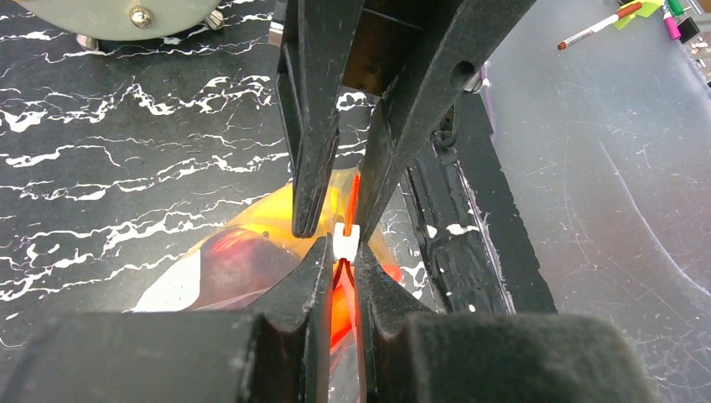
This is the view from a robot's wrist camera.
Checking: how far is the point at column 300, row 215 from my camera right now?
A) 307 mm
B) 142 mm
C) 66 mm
B
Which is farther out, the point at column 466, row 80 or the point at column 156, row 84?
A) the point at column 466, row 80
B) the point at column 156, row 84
B
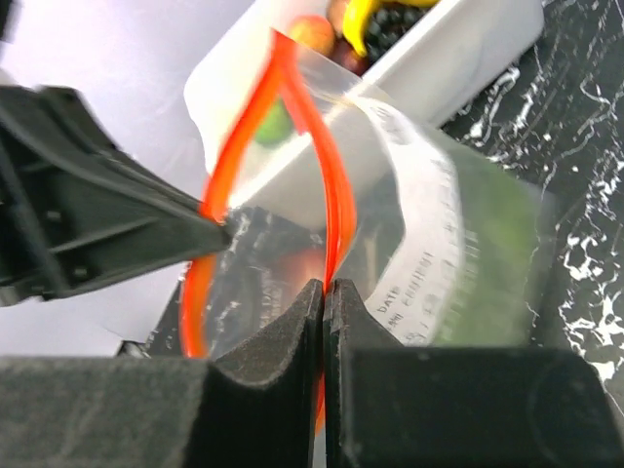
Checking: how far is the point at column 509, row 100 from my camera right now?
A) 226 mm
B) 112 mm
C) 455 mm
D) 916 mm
C
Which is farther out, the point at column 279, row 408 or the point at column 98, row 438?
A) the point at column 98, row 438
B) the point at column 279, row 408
B
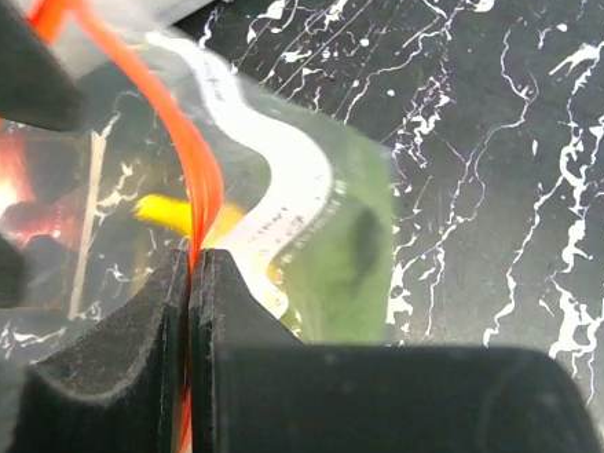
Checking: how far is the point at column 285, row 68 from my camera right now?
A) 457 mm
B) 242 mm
A
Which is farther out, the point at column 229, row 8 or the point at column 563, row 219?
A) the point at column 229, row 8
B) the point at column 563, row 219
A
